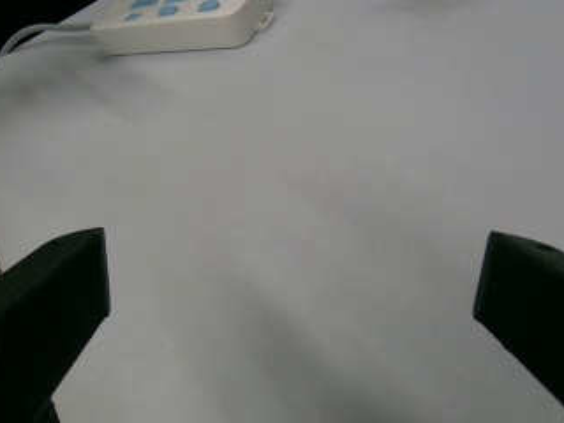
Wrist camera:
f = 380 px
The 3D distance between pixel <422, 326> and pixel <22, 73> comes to 18.8 inches.
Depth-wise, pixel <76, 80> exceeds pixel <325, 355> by 8.3 inches.
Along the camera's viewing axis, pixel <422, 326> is 5.7 inches out.
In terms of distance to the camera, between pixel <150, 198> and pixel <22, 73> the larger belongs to pixel <22, 73>.
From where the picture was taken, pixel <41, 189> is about 10.3 inches away.
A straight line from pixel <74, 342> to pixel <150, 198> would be 6.3 inches long.
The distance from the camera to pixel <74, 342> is 2.9 inches.
